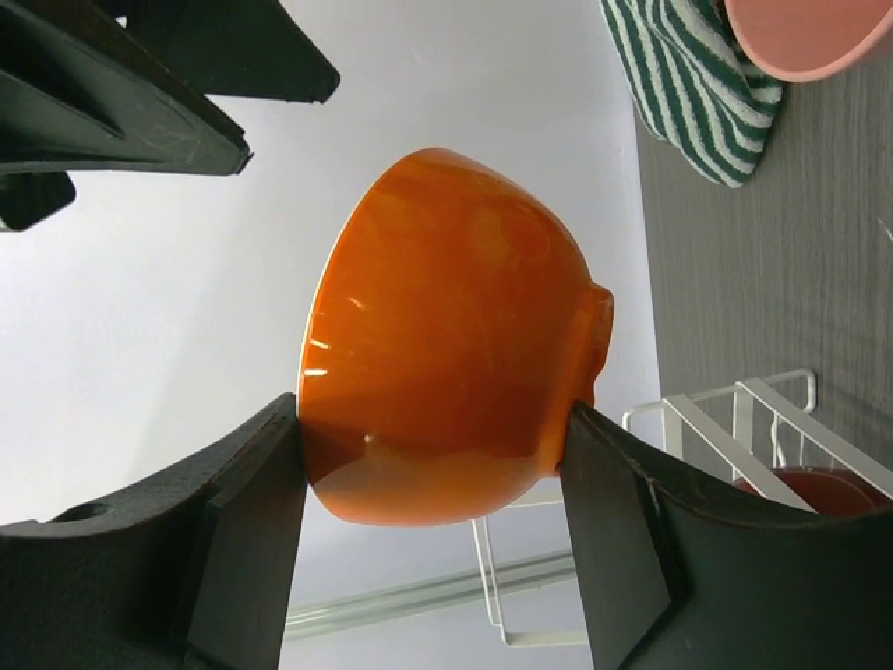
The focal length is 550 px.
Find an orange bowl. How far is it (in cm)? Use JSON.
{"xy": [456, 335], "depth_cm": 12.1}
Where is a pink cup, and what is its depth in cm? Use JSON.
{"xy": [798, 41], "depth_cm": 17.5}
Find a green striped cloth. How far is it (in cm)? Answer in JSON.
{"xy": [705, 98], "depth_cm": 37.1}
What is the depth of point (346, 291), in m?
0.122
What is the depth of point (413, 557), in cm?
77.2
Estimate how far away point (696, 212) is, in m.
0.492
